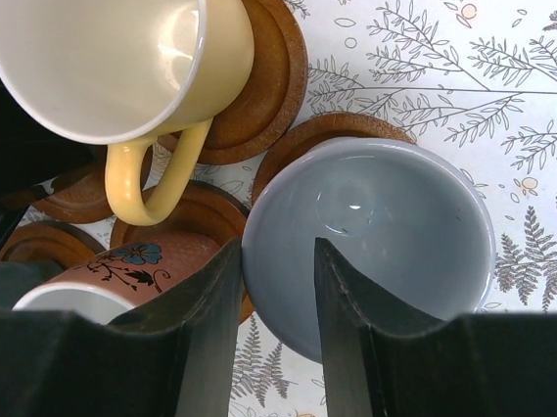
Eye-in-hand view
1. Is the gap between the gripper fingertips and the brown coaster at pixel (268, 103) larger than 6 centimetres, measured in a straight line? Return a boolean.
True
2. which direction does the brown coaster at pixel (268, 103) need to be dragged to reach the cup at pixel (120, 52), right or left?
Left
